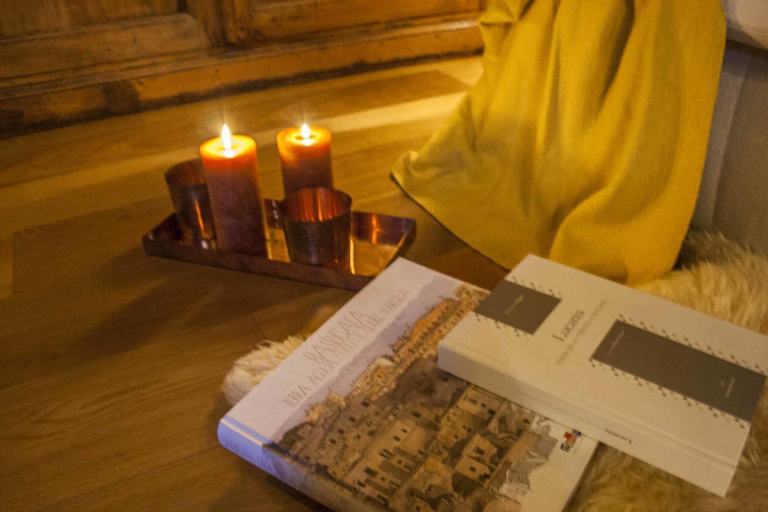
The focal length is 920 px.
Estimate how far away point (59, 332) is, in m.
0.945
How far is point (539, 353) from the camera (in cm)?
77.9
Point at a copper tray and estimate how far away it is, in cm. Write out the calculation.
Pixel: (365, 249)
Edges: (146, 249), (404, 249)
Span in pixels = 404 - 146 = 258 px
Physical span ~ 28.6 cm
Depth = focal length * physical span / span in pixels = 920 * 28.6 / 258 = 102.0 cm
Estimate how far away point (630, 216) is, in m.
0.958
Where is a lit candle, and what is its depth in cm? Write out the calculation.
Pixel: (235, 192)
Edges: (222, 126), (246, 252)
Span in pixels = sqrt((246 - 222)**2 + (252 - 126)**2) = 128 px
Physical span ~ 13.5 cm
Depth = focal length * physical span / span in pixels = 920 * 13.5 / 128 = 97.0 cm
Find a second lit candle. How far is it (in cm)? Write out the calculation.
Pixel: (305, 158)
Edges: (302, 125), (308, 188)
Span in pixels = sqrt((308 - 302)**2 + (188 - 125)**2) = 63 px
Physical span ~ 6.8 cm
Depth = focal length * physical span / span in pixels = 920 * 6.8 / 63 = 99.3 cm
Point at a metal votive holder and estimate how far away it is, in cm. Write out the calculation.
Pixel: (191, 200)
Edges: (181, 162), (200, 240)
Span in pixels = sqrt((200 - 181)**2 + (240 - 162)**2) = 80 px
Physical span ~ 8.9 cm
Depth = focal length * physical span / span in pixels = 920 * 8.9 / 80 = 102.3 cm
